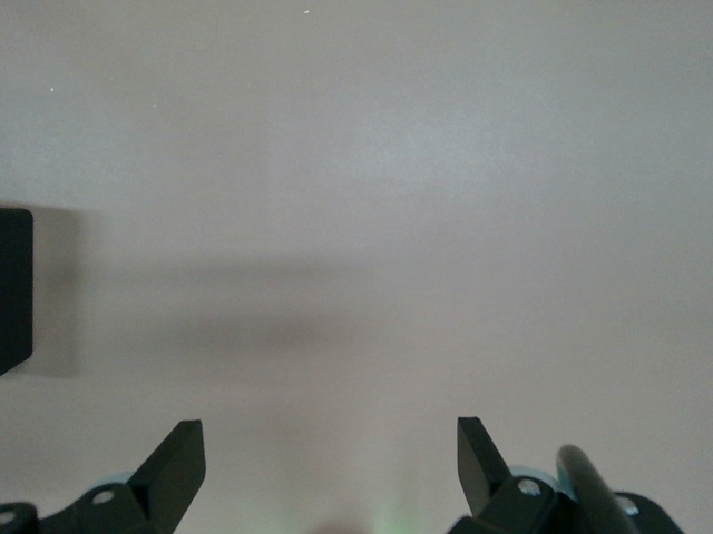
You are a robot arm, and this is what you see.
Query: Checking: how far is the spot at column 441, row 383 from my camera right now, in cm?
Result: ~65.2 cm
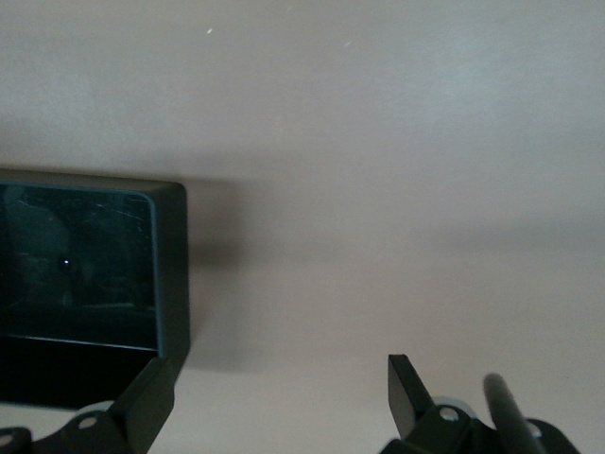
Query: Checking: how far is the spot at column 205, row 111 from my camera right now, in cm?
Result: ~38.6 cm
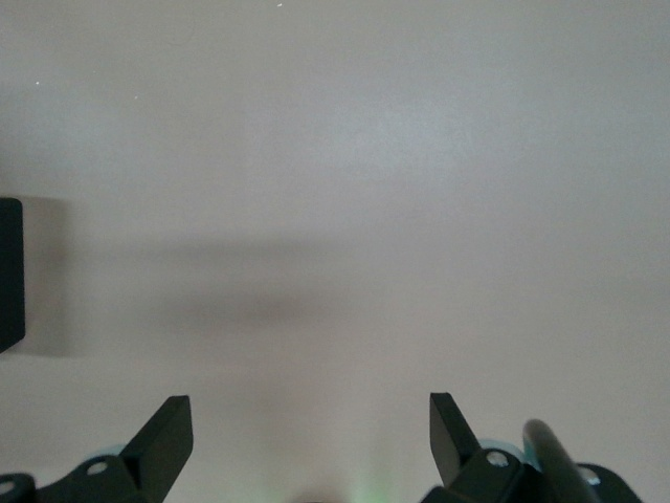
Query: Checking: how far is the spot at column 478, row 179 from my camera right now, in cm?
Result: ~59.6 cm
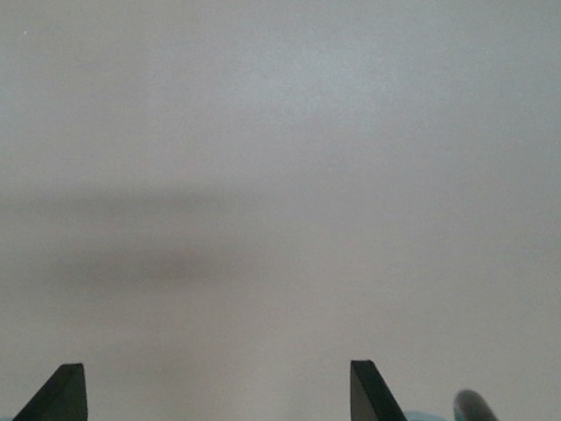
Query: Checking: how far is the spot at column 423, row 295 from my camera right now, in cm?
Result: ~65.6 cm
